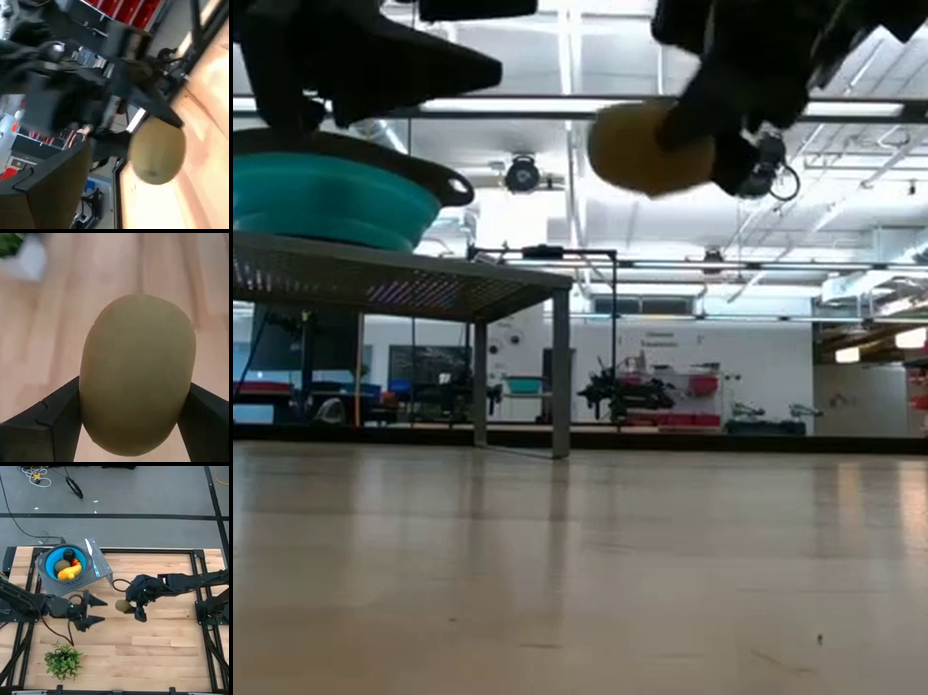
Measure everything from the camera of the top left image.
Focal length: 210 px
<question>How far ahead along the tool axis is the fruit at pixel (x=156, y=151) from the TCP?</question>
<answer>Approx. 68 mm.</answer>
